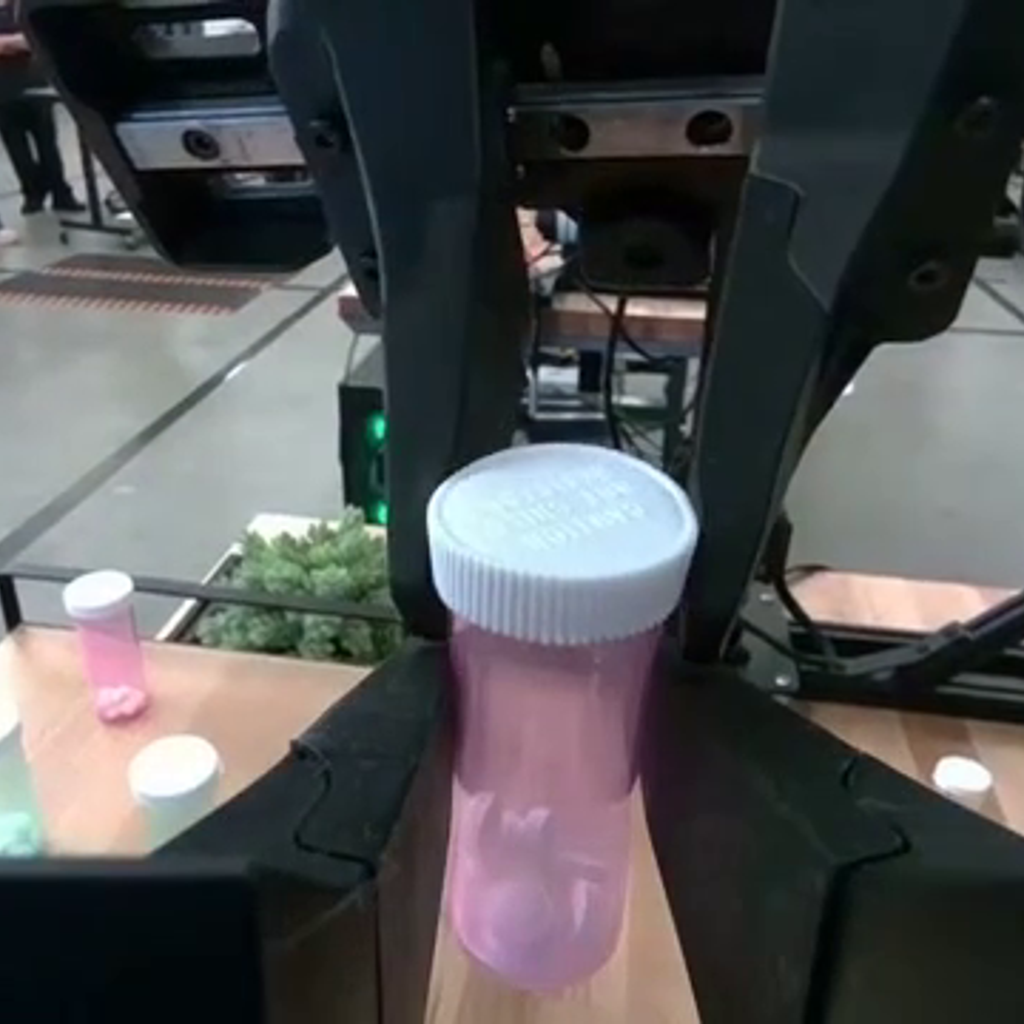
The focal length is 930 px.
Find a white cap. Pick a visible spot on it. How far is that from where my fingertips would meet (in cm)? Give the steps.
Where the fingertips would meet: at (560, 680), depth ≈ 11.0 cm
White cap: at (561, 521), depth ≈ 9.4 cm
Ahead = object depth - fingertip depth = 9.4 - 11.0 = -1.6 cm
Right of the fingertips ≈ -0.1 cm
Down from the fingertips ≈ -1.9 cm
Total distance = sqrt(ahead^2 + right^2 + down^2) = sqrt((-1.6)^2 + (-0.1)^2 + (-1.9)^2) = 2.5 cm
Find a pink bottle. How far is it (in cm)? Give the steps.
Location: (100, 595)
Opposite edges: (95, 572), (117, 721)
Span in pixels = sqrt((117 - 95)^2 + (721 - 572)^2) = 151 px
Real span ≈ 6.6 cm
Distance from the camera = focal length * real span / span in pixels = 930 * 6.6 / 151 = 40.6 cm
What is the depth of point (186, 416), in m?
3.21
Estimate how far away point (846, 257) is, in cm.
11.1
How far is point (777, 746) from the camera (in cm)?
7.6
